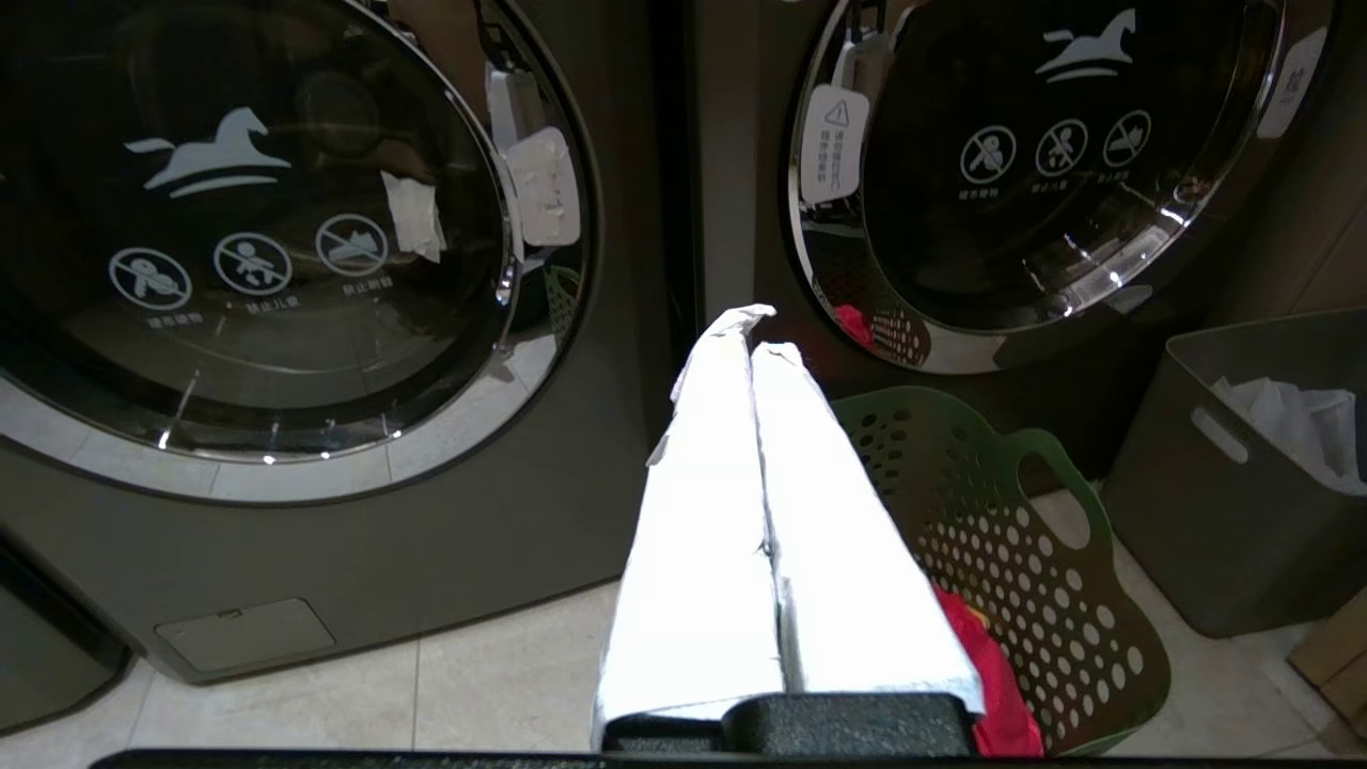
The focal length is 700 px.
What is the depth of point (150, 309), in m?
0.57
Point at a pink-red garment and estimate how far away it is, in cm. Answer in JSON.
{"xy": [1008, 735], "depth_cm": 64.9}
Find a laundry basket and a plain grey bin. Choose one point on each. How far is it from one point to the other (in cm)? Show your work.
Laundry basket: pixel (1074, 633), depth: about 64.2 cm
Plain grey bin: pixel (1245, 537), depth: about 76.1 cm
Offset across the image: about 26.7 cm
Depth offset = 76.1 - 64.2 = 11.9 cm
Total distance = sqrt(offset across the image^2 + depth offset^2) = sqrt(26.7^2 + 11.9^2) = 29.2 cm
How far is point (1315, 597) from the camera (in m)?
0.81
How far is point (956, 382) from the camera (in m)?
0.81
